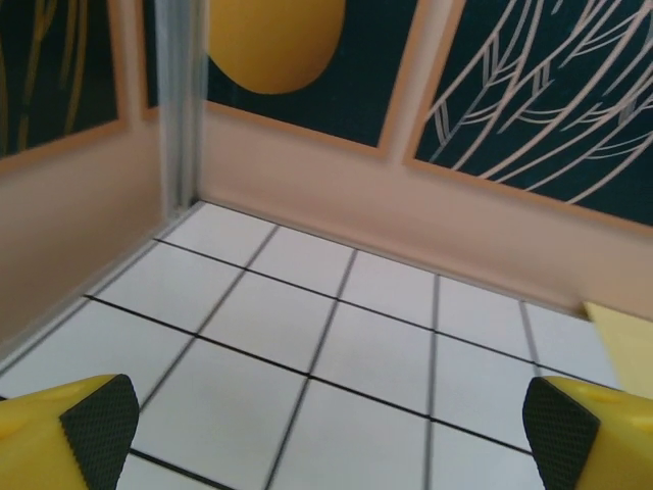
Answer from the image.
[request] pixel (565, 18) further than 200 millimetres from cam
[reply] yes
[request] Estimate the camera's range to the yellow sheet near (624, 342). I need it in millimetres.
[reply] 438 millimetres
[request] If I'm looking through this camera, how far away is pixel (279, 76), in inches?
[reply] 17.8 inches
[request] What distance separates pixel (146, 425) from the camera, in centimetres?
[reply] 26.7 centimetres
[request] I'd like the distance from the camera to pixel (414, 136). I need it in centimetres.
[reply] 44.5 centimetres
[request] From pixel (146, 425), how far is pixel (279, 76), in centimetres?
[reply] 36.8 centimetres
